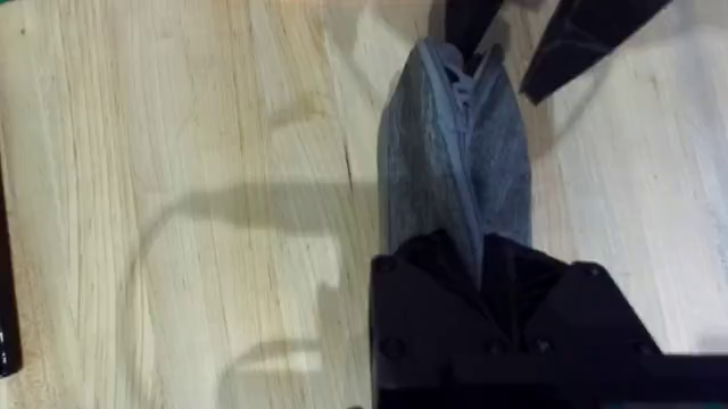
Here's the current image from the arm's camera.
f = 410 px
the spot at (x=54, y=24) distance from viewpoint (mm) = 271
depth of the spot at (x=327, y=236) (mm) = 264
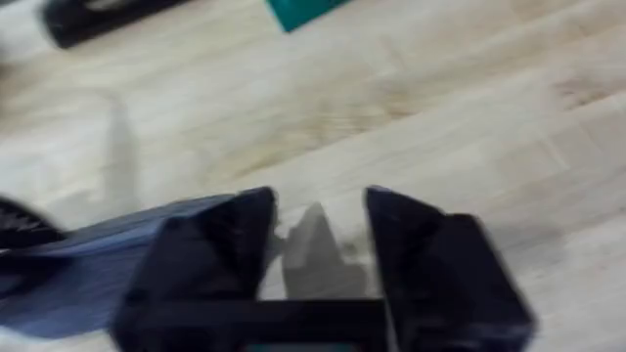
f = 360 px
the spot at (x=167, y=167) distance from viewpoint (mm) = 343
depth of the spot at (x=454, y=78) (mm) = 326
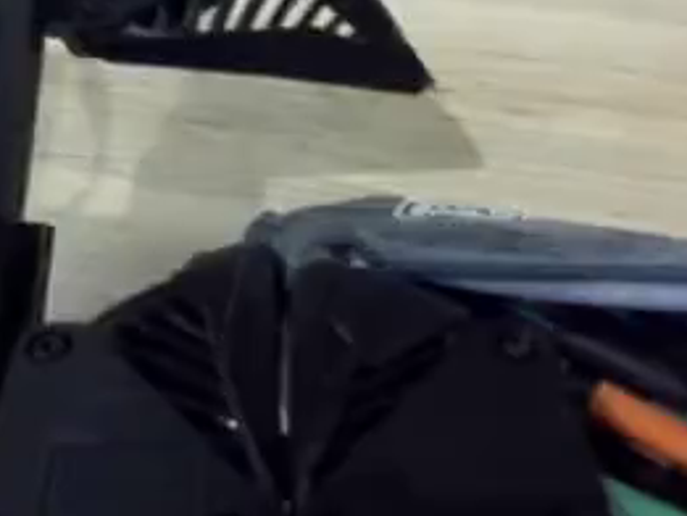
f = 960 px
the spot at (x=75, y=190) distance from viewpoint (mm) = 361
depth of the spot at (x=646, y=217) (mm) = 308
